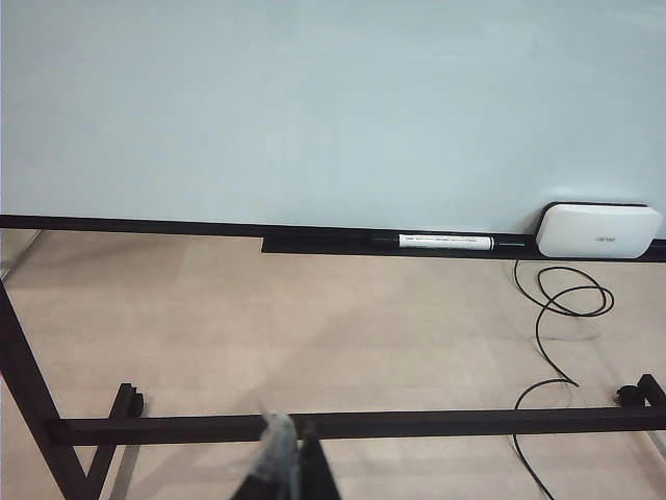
How far does the TCP still need to travel forward to reach the level of the whiteboard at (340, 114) (mm)? No need to be exact. Say it as you would aloud.
three hundred ninety-two millimetres
am I lined up on the whiteboard to within 44 millimetres
Yes or no?
yes
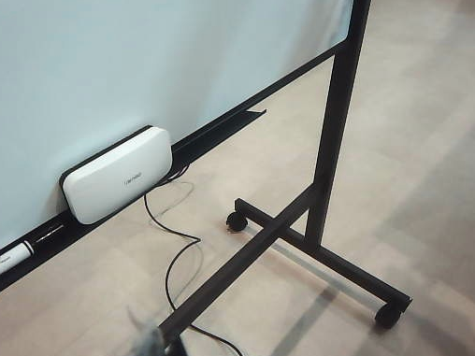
How far does the TCP still need to travel forward to reach the level of the whiteboard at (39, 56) (mm)? No need to be exact. Say it as you would aloud.
two hundred eighty-nine millimetres
